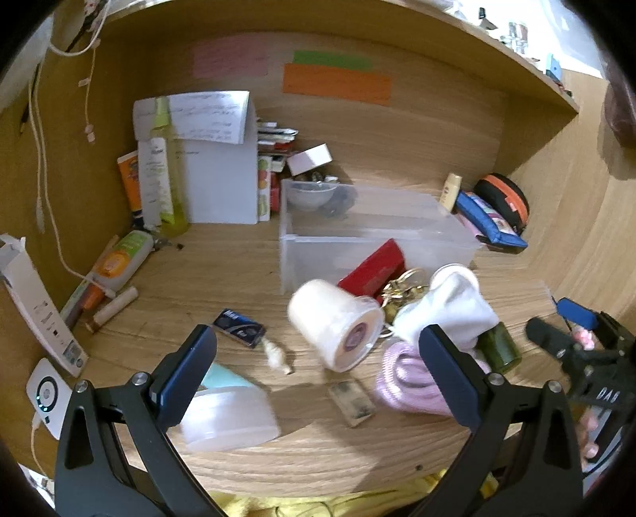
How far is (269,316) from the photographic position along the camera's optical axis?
0.809 feet

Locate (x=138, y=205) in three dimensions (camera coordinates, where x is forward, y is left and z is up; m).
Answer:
(0.325, 0.303, 0.089)

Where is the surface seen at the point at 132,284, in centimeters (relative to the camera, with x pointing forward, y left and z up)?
(24.8, 24.0, -3.4)

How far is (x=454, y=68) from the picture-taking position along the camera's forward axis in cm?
33.6

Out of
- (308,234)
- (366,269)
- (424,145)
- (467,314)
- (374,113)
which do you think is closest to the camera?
(467,314)

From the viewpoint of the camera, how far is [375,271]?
25.0cm

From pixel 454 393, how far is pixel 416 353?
14.1cm

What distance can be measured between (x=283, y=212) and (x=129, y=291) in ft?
0.678

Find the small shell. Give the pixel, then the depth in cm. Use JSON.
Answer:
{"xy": [277, 354], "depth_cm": 19.6}

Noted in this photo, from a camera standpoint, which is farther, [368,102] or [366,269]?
[368,102]

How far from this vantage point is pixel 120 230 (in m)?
0.303

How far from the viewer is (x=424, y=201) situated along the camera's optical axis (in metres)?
0.394

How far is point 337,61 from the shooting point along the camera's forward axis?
341 millimetres

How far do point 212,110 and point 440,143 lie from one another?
45.1 cm

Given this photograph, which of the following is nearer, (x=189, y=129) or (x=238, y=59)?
(x=189, y=129)

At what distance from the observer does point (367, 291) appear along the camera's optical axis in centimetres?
25.6

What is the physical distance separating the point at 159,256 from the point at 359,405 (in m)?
0.315

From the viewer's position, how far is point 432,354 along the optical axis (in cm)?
9.4
